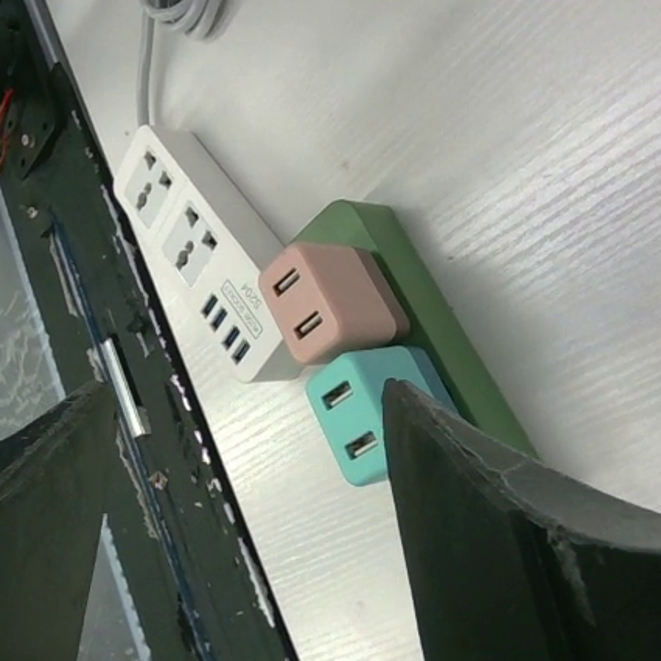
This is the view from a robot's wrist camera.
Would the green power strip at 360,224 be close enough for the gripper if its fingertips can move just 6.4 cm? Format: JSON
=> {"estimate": false}
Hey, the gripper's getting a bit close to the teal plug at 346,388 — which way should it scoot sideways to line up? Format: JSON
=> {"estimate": "right"}
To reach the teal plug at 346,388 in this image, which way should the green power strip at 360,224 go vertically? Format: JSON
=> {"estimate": "down"}
